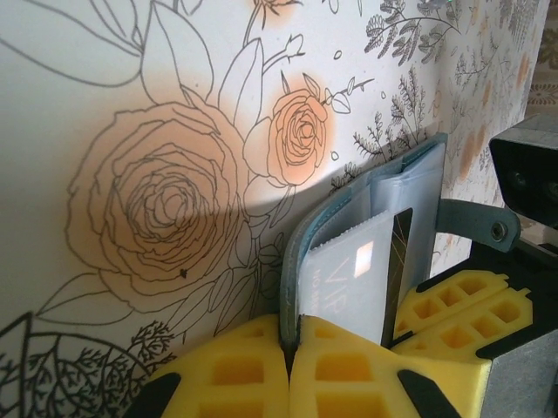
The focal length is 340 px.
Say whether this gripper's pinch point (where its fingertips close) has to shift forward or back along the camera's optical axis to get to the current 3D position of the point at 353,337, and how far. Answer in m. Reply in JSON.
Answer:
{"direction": "back", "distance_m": 0.017}

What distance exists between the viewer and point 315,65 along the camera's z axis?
0.092m

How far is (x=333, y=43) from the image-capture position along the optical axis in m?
0.096

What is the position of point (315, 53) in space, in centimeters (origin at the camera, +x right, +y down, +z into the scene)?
(0.9, -4.2, 9.0)

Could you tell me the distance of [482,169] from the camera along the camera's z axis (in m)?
0.329

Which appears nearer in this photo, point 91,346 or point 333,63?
point 91,346

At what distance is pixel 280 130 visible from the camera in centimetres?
8.6

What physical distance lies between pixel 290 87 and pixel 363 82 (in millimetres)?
39

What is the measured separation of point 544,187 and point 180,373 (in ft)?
0.501

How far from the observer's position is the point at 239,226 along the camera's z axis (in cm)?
8.3

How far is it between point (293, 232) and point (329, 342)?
0.033m

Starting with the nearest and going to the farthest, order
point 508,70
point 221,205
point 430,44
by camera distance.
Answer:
point 221,205 → point 430,44 → point 508,70

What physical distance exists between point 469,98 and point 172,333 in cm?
24.3

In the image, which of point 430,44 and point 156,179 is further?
point 430,44

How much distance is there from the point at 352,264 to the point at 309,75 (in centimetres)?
5.6

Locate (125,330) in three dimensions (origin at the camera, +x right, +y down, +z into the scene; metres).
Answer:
(-0.030, 0.023, 0.064)

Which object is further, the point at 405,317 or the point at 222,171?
the point at 405,317

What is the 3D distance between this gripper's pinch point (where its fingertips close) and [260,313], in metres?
0.010

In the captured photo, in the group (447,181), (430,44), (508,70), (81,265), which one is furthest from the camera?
(508,70)

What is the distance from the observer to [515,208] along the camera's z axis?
16.1 cm

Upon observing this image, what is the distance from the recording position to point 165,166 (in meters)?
0.063

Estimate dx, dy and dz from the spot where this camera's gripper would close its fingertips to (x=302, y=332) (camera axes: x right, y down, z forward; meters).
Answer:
(0.003, -0.005, -0.013)

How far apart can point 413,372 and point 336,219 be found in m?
0.052

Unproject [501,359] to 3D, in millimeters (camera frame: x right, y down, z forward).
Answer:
(80, 54, 122)

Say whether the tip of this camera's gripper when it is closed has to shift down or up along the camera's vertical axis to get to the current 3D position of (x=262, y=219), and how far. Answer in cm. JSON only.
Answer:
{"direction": "up", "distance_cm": 3.2}

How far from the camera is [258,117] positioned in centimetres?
7.9

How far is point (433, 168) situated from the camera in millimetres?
155
